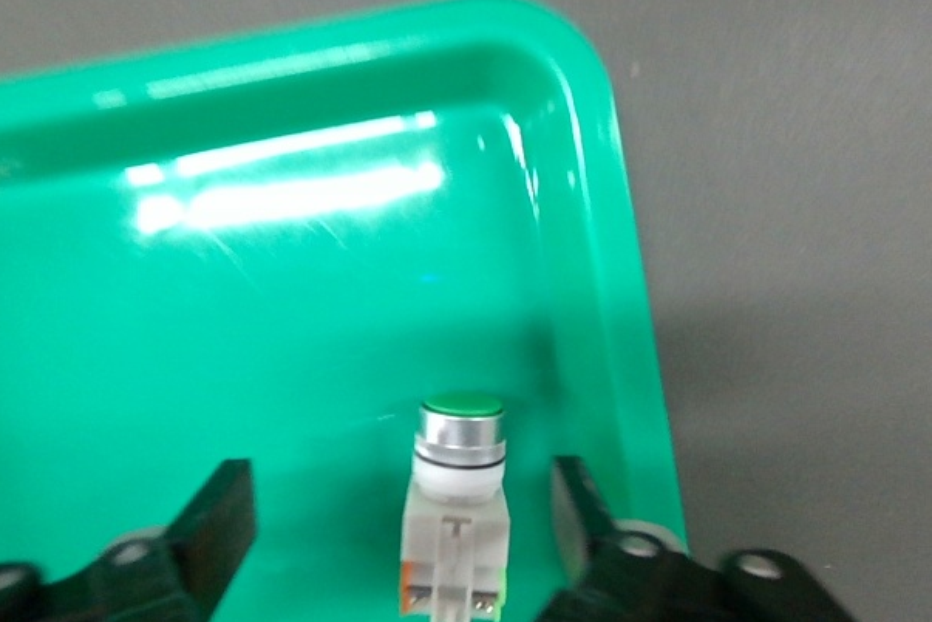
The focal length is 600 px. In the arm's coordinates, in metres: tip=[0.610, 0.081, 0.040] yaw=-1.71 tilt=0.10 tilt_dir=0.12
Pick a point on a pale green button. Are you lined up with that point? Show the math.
Pale green button: at (458, 511)
Going straight down, the gripper lands at: (408, 487)
Gap right in the image: about 0.015 m
Gap up in the image: about -0.005 m
Image right, in the arm's axes = (cos(yaw), sin(yaw)) = (cos(-1.71), sin(-1.71)) = (-0.139, -0.990)
Image up, in the arm's axes = (-sin(yaw), cos(yaw)) = (0.990, -0.139)
Move = gap right * image right + gap up * image up = 0.015 * (-0.139, -0.990) + (-0.005) * (0.990, -0.139) = (-0.007, -0.014) m
New position = tip + move = (0.610, 0.081) + (-0.007, -0.014) = (0.603, 0.067) m
Distance to move = sqrt((-0.007)^2 + (-0.014)^2) = 0.016 m
Lined up (within 0.02 m)? 0.016 < 0.02, so yes
